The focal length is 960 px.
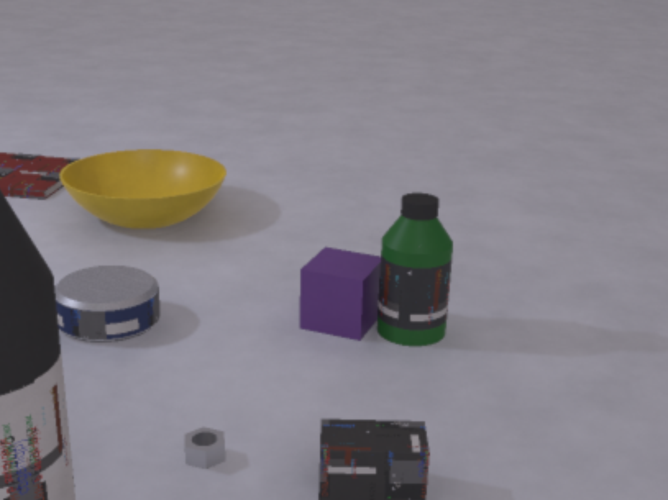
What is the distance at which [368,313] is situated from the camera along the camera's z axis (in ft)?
2.619

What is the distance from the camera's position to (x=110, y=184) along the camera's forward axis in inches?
42.54

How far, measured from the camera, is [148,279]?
2.645 ft

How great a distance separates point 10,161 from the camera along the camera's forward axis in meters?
1.177

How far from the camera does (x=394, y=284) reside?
76.9 centimetres
